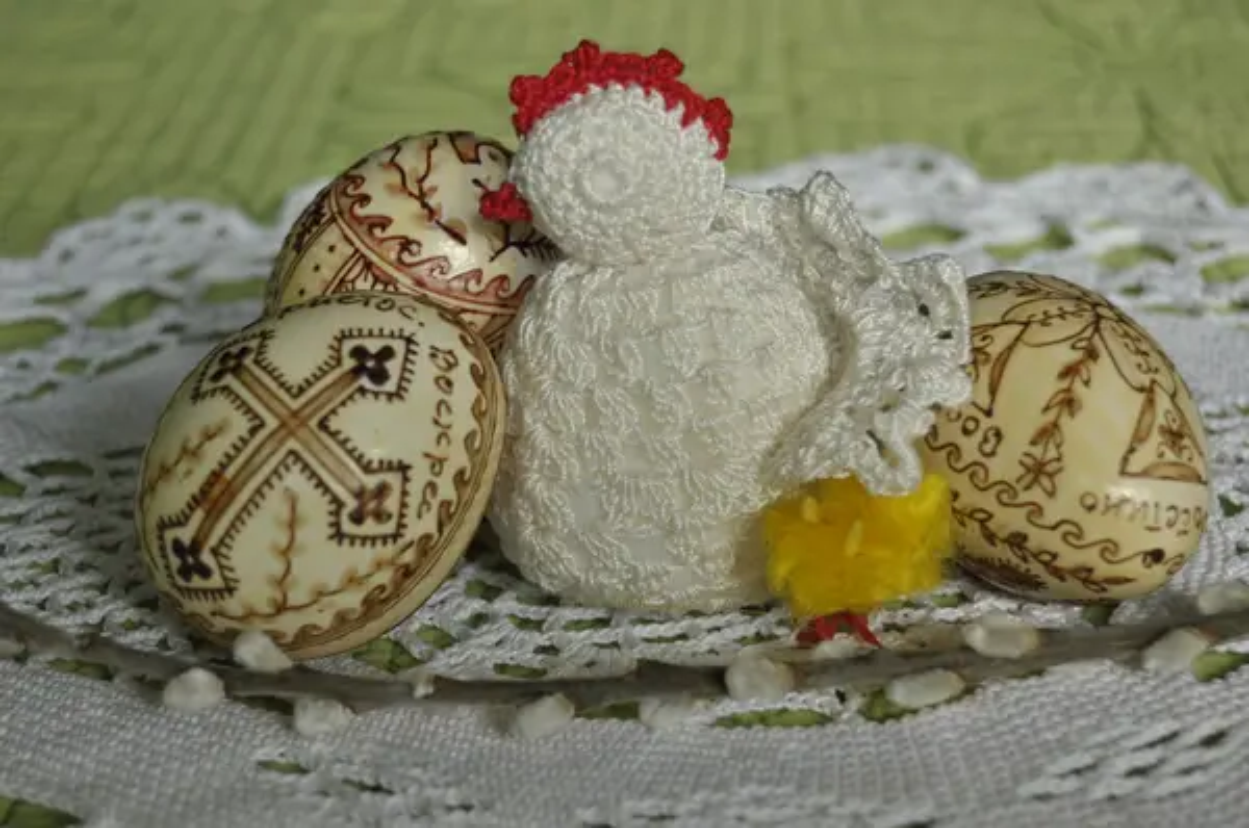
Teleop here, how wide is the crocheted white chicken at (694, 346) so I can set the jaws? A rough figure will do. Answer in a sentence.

That'd be about 63 mm.

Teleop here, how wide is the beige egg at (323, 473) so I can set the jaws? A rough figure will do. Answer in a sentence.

That'd be about 42 mm.

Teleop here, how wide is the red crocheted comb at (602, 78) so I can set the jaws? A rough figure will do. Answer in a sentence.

That'd be about 28 mm.

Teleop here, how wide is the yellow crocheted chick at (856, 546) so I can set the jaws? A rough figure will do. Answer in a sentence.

That'd be about 25 mm.

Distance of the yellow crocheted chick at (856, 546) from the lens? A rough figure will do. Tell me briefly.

Somewhere near 327 mm.

